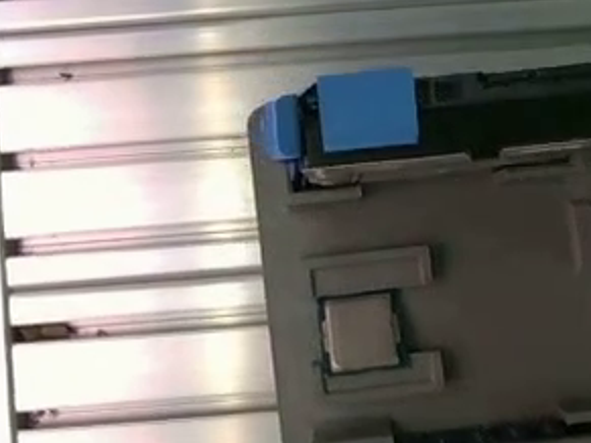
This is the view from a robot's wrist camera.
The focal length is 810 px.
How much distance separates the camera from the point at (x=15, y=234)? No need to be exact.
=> ~38 cm.
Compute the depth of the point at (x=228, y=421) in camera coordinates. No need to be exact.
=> ~38 cm.
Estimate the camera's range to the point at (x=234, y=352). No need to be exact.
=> ~38 cm.
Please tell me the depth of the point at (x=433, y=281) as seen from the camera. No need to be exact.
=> ~36 cm.
